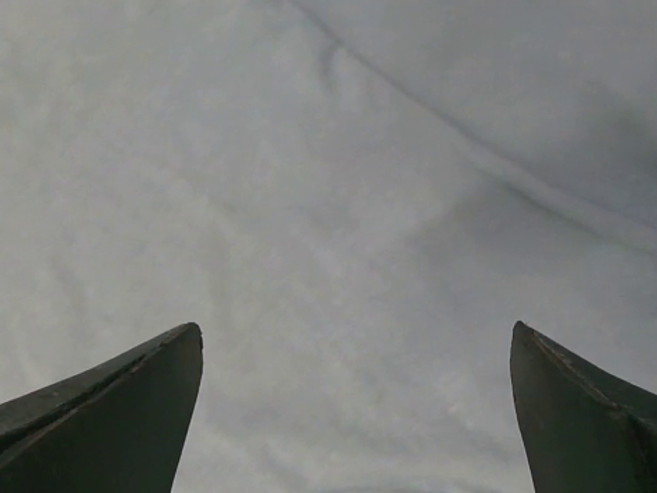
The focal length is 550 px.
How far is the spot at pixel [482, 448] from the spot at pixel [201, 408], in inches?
I get 5.3 in.

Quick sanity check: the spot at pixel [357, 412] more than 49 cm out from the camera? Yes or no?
No

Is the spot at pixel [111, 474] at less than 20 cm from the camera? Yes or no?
Yes

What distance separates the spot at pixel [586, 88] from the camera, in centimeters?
Its depth is about 20.4 cm.

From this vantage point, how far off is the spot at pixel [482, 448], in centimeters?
23.4 cm from the camera.

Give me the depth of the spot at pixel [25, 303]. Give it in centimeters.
Close to 28.4 cm.

